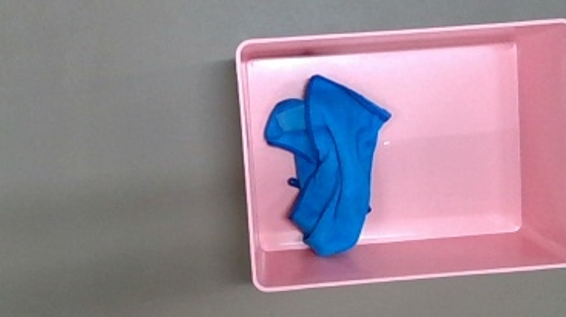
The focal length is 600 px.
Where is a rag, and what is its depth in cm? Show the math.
Position in the image: (326, 162)
Edges: (303, 237), (336, 82)
Apparent size = sqrt((336 - 303)^2 + (237 - 82)^2) = 158 px
True size ≈ 17.1 cm
Depth = focal length * true size / apparent size = 600 * 17.1 / 158 = 64.9 cm
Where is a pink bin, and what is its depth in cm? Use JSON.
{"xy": [480, 139], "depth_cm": 66.2}
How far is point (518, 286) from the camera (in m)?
0.678
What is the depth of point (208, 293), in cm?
67.1
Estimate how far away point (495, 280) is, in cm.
67.7
